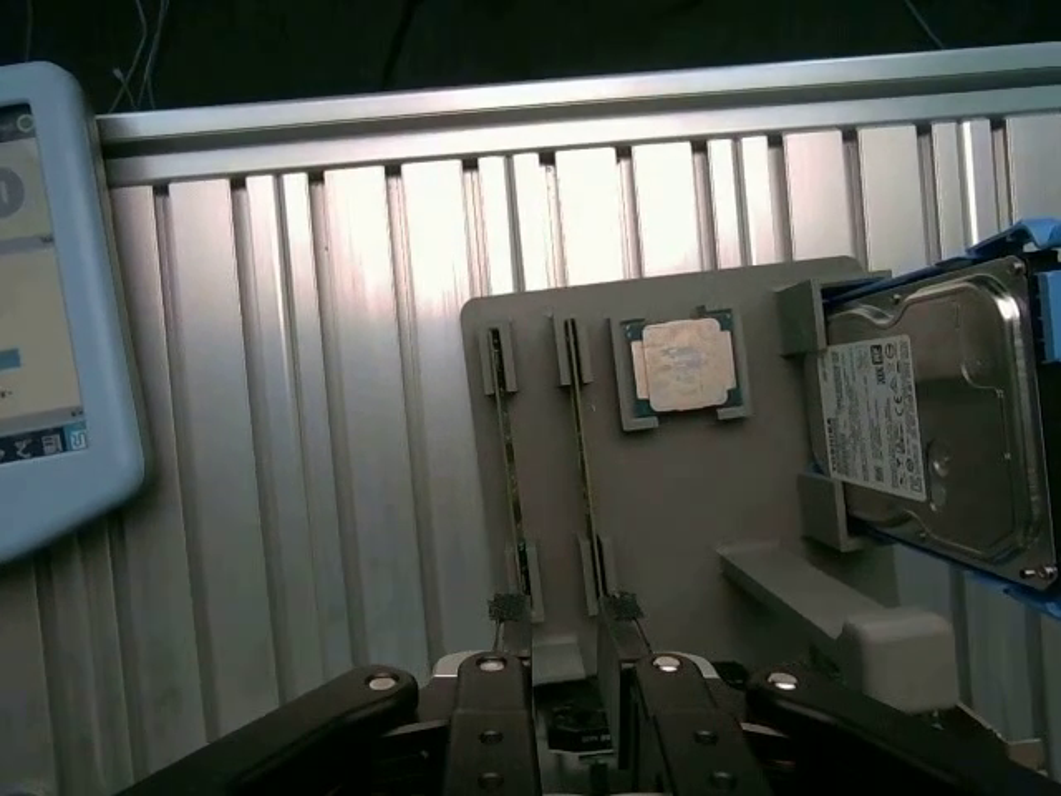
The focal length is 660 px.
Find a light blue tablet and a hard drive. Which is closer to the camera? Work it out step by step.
Light blue tablet: at (52, 297), depth ≈ 29.9 cm
Hard drive: at (929, 425), depth ≈ 23.1 cm
Compare the depths: 23.1 < 29.9
Closer to the camera: hard drive
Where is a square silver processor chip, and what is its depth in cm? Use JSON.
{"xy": [683, 364], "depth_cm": 31.9}
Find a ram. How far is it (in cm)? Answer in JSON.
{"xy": [586, 465], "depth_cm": 32.3}
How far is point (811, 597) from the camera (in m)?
0.253
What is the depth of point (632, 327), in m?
0.320
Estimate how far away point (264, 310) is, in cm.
33.3
